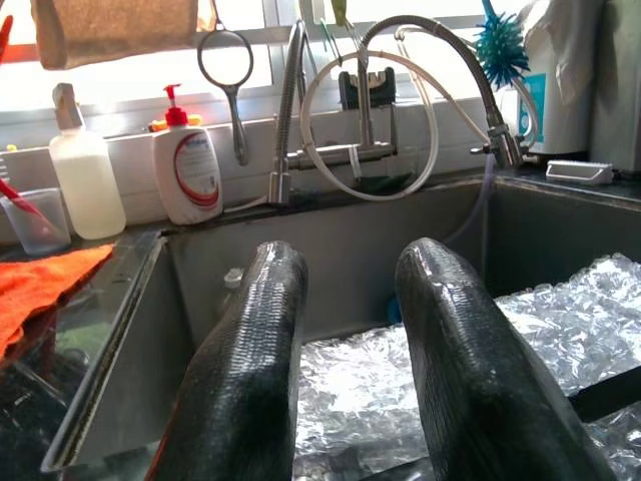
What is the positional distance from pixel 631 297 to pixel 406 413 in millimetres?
138

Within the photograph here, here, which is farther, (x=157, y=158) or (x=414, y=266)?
(x=157, y=158)

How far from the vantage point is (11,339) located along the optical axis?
0.947 feet

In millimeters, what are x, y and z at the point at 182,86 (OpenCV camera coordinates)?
(-219, -236, 621)

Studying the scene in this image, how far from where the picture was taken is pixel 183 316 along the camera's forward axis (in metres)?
0.55

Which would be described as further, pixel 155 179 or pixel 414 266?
pixel 155 179

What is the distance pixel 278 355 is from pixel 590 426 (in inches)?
5.55

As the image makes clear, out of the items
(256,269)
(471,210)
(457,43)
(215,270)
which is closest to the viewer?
(256,269)

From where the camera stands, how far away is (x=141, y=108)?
626mm

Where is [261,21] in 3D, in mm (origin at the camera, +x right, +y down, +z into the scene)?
(-93, -327, 602)

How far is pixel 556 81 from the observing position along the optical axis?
22.34 inches

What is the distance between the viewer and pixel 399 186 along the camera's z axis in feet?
2.05

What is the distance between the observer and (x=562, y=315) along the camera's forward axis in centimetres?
19.1

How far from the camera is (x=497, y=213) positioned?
64.5 centimetres

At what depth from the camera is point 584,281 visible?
0.717 feet

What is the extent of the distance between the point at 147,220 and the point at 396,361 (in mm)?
518

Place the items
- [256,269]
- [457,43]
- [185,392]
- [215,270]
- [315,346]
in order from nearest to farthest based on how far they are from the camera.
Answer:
1. [185,392]
2. [256,269]
3. [315,346]
4. [457,43]
5. [215,270]

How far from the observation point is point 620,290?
0.21 m

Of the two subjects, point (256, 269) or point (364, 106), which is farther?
point (364, 106)

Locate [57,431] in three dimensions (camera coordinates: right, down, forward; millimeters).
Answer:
(-131, 95, 196)

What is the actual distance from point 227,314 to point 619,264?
24.5 centimetres

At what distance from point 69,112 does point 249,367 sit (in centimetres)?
56.5

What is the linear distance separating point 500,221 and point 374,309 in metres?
0.25
